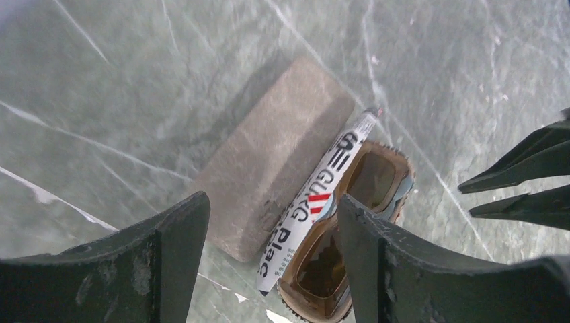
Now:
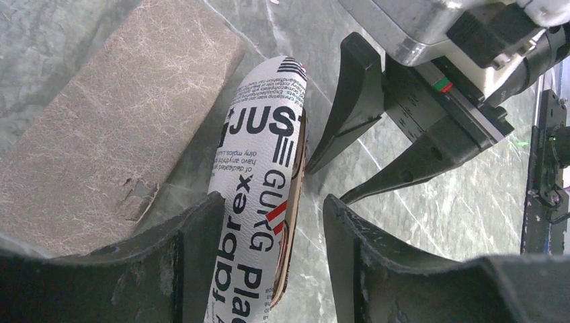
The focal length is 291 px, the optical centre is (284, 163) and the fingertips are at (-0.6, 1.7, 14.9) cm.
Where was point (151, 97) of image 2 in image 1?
[287, 140]
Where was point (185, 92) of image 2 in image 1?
[310, 138]
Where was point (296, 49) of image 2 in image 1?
[391, 101]
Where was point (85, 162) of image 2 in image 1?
[242, 185]
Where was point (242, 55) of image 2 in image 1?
[352, 109]
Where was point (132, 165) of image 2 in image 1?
[270, 190]
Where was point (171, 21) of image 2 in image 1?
[304, 84]
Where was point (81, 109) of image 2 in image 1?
[243, 147]
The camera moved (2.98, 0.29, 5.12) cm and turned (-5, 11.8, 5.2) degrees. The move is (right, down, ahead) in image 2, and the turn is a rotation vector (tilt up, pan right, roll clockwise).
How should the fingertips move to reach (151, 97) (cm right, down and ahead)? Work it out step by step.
In image 1: (287, 140)
Lens distortion: small
Corrected for the turn = (287, 140) rotated by (5, -11.8, -5.2) degrees = (223, 116)
Disparity in x = 223 - 151 = 72 px
Pixels from centre = 223 - 284 = -61 px
Depth = (focal length * move right - pixels from centre * move ahead) / disparity = (291 * 2.98 - (-61) * 5.12) / 72 = (867.18 - (-312.32)) / 72 = 1179.5 / 72 = 16.4 cm
Right of the camera = (x - centre x) * depth / focal length = (151 - 284) * 16.4 / 291 = -7.5 cm
Down from the camera = (y - centre y) * depth / focal length = (97 - 163) * 16.4 / 291 = -3.7 cm
From the fingertips = (right, down, depth) - fingertips = (-7.5, -3.7, 16.4) - (-0.6, 1.7, 14.9) = (-6.9, -5.4, 1.5) cm
Would closing now pinch that exact spot? no
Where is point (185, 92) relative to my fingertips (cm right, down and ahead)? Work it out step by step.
In image 1: (310, 138)
Lens distortion: small
Corrected for the turn = (310, 138) rotated by (5, -11.8, -5.2) degrees = (246, 112)
Disparity in x = 246 - 185 = 61 px
Pixels from centre = 246 - 284 = -38 px
Depth = (focal length * move right - pixels from centre * move ahead) / disparity = (291 * 2.98 - (-38) * 5.12) / 61 = (867.18 - (-194.56)) / 61 = 1061.74 / 61 = 17.4 cm
Right of the camera = (x - centre x) * depth / focal length = (185 - 284) * 17.4 / 291 = -5.9 cm
Down from the camera = (y - centre y) * depth / focal length = (92 - 163) * 17.4 / 291 = -4.2 cm
From the fingertips = (right, down, depth) - fingertips = (-5.9, -4.2, 17.4) - (-0.6, 1.7, 14.9) = (-5.3, -5.9, 2.5) cm
Would closing now pinch that exact spot? no
